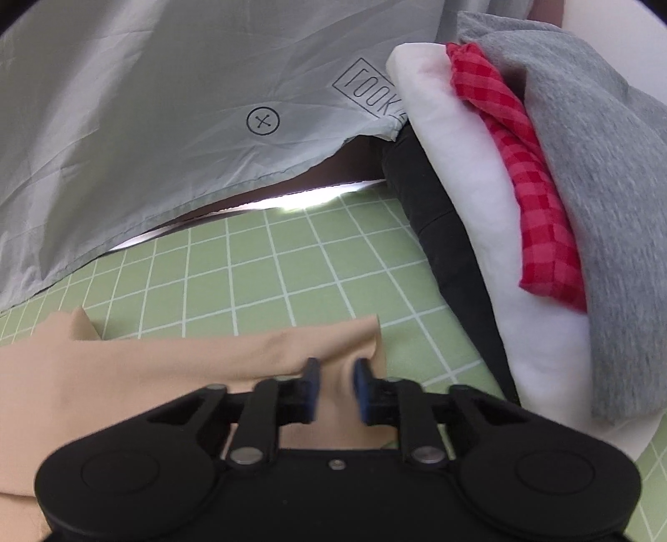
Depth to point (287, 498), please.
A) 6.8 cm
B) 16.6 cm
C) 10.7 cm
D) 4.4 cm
D

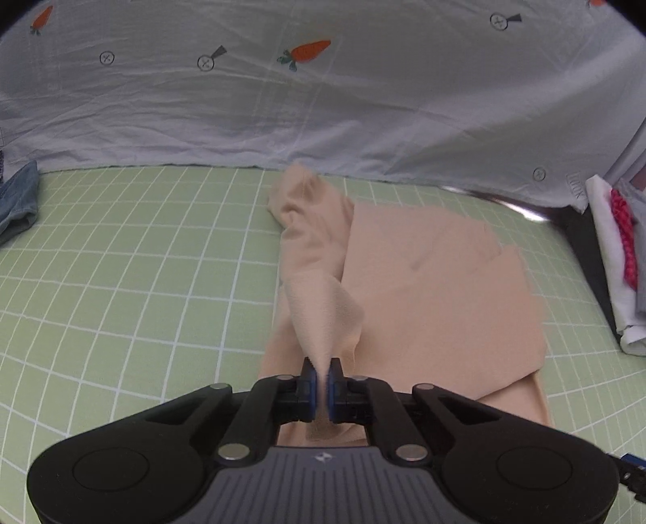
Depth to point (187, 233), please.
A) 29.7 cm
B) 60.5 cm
A

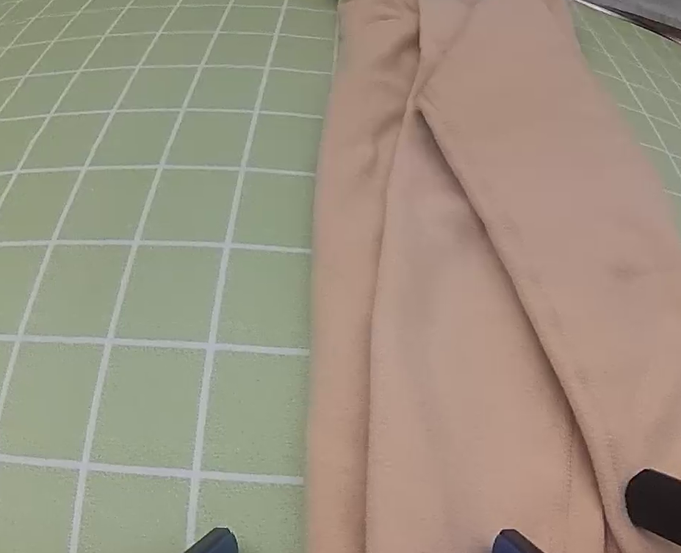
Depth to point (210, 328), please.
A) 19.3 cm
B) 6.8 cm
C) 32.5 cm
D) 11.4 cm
A

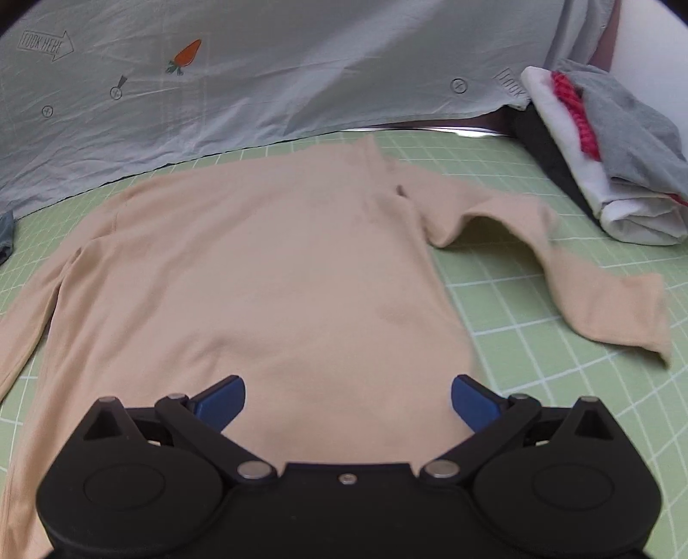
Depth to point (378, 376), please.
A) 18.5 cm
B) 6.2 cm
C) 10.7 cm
A

